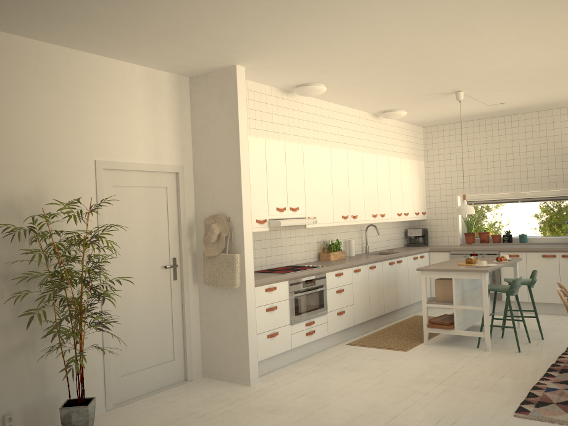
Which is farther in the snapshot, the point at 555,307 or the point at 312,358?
the point at 555,307

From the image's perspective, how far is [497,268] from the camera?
19.5 ft

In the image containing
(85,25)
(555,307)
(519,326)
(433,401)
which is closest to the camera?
(85,25)

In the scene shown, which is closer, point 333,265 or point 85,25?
point 85,25

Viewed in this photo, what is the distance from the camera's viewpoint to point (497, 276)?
309 inches

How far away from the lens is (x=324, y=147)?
6.60 m

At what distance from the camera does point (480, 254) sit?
7.99 m

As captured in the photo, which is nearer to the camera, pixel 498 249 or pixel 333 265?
pixel 333 265

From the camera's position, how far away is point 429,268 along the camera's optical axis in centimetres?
610

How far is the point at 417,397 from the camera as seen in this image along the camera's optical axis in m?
4.42

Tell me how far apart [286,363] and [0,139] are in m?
3.32

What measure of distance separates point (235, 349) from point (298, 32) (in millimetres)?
2814

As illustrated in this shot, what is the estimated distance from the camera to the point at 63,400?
4.13 m

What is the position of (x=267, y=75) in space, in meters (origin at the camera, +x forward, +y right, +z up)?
(5.35, -0.16, 1.35)

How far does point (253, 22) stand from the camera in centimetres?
391

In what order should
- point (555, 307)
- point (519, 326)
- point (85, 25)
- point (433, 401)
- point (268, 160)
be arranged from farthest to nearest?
point (555, 307)
point (519, 326)
point (268, 160)
point (433, 401)
point (85, 25)

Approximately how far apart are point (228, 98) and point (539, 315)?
5.32 m

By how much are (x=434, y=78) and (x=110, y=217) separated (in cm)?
359

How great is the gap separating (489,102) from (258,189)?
3582 millimetres

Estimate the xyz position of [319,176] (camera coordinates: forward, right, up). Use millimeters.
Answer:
(6488, 421, 428)

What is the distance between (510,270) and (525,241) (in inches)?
27.1

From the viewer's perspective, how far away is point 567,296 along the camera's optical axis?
14.8 ft

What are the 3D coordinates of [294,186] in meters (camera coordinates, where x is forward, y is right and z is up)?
(6.08, 0.12, 0.29)
